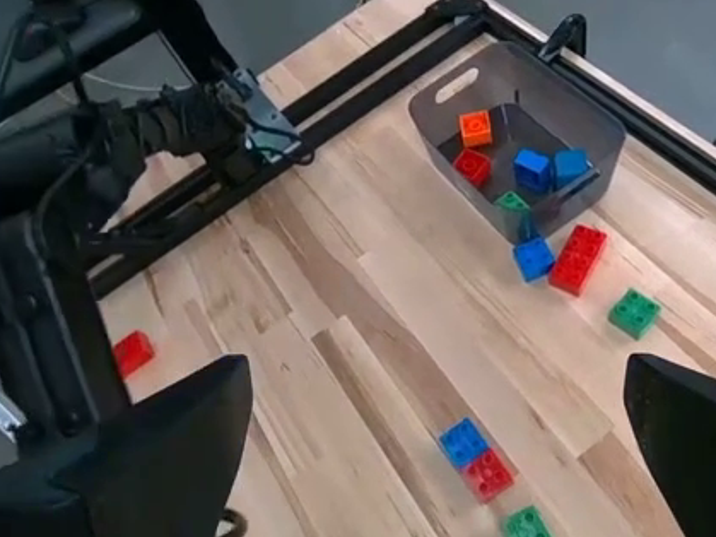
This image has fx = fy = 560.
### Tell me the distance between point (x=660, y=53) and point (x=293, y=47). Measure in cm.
128.9 cm

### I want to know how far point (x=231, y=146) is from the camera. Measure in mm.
664 mm

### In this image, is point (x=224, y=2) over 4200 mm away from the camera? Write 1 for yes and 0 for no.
0

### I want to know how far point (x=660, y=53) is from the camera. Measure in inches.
65.7 in

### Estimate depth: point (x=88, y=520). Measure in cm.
6.0 cm

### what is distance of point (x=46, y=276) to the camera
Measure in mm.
299 mm

